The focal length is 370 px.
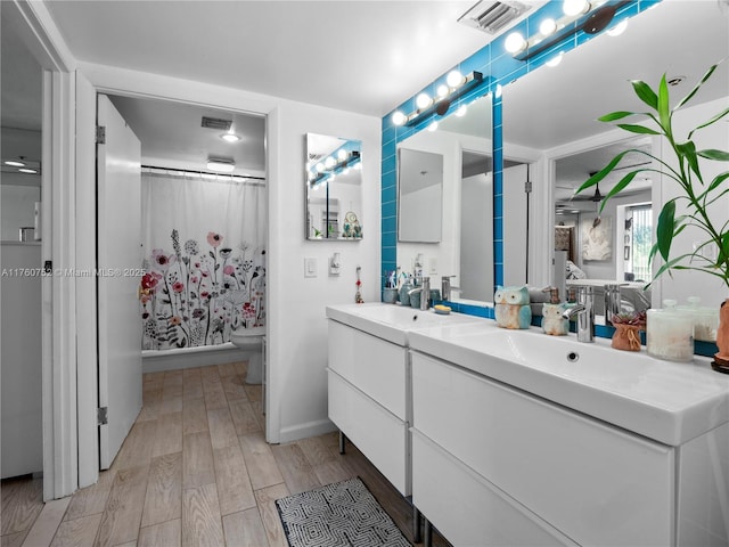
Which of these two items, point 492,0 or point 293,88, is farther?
point 293,88

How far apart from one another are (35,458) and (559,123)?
3019 millimetres

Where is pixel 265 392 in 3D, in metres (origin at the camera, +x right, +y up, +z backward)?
(-0.66, -0.79, -2.48)

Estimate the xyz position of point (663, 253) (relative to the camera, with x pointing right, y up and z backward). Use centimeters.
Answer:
(72, 5, -89)

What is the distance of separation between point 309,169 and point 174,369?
2745 millimetres

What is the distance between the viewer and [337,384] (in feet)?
7.01

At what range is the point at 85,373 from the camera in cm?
191

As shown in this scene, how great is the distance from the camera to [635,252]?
1274mm

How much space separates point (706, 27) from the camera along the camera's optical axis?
1091 millimetres

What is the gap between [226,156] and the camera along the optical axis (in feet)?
12.1

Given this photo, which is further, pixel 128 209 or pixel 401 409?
pixel 128 209

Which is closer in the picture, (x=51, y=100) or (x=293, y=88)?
(x=51, y=100)

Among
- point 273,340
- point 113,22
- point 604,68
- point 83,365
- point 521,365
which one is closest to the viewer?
point 521,365

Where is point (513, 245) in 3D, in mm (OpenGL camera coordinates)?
(695, 130, -1737)

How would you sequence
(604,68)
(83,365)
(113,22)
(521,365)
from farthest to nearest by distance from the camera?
(83,365), (113,22), (604,68), (521,365)

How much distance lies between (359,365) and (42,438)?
5.55 ft

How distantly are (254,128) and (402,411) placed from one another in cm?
244

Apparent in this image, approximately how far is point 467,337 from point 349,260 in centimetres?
136

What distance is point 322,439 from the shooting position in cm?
243

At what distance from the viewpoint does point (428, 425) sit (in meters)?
1.37

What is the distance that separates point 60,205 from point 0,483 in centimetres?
147

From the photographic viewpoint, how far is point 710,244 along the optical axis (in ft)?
3.52

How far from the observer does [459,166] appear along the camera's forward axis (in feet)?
6.64
